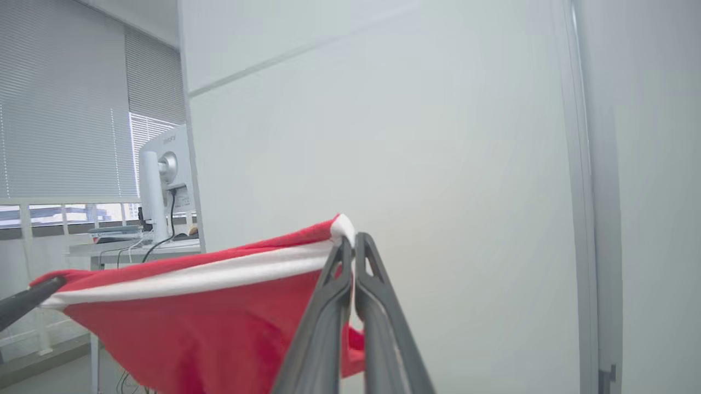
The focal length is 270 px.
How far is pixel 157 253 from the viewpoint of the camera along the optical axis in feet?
3.222
